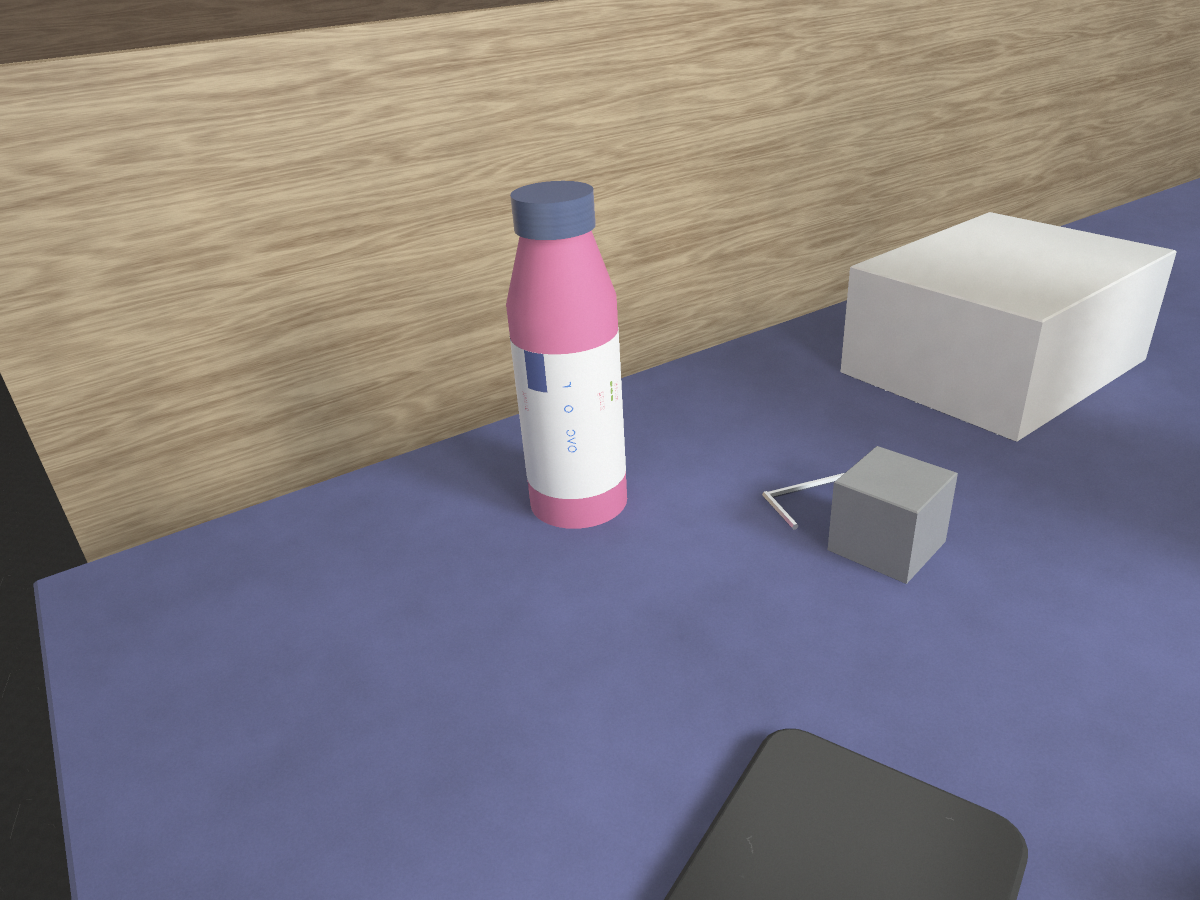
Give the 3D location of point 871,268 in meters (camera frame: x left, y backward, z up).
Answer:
(-0.135, -0.436, 0.090)

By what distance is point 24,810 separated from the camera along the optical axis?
3.626 feet

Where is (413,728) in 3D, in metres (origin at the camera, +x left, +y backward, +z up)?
(0.059, -0.279, -0.089)

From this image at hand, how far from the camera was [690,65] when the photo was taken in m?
0.801

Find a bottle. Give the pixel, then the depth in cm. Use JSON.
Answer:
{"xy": [566, 358], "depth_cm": 32.6}

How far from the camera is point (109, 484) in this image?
67.4cm

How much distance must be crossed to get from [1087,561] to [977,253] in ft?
0.603

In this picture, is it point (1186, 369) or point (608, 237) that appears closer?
point (1186, 369)

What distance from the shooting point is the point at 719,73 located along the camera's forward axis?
2.696ft

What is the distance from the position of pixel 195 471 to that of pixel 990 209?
99.0 centimetres

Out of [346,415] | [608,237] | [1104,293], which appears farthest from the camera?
[608,237]

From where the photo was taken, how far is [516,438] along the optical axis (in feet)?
1.423

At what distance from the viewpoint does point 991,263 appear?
1.418 feet

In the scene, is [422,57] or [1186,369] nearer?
[1186,369]

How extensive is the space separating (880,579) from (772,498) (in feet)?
0.201

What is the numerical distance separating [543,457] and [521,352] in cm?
4.5

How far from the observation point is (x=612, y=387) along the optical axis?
0.343 meters

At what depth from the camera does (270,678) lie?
0.302 metres
